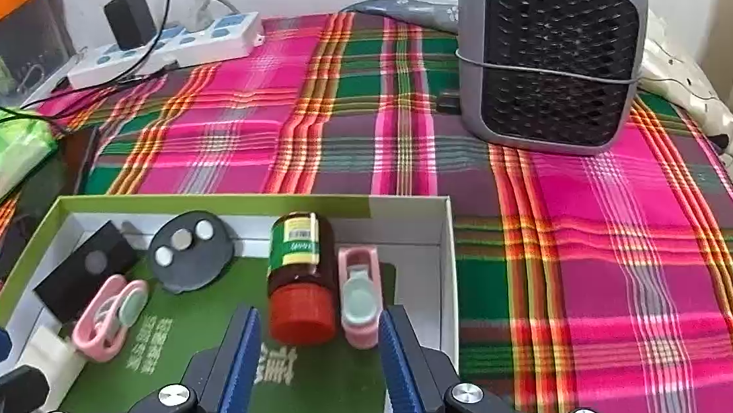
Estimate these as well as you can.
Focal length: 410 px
1. If the red cap at (302, 316) stays put and the grey heater is nudged so they touch, which way is the grey heater nudged, left or right, as the camera sees it?
left
2. To move the grey heater off the picture by the shortest route, should it be slid left or right?
right
3. Scanning upward from the bottom edge of the image, which of the red cap at (302, 316) or the grey heater do you hit last?
the grey heater
4. Trimming the picture strip by strip from its top, does the grey heater survive longer than the red cap at (302, 316)?
no
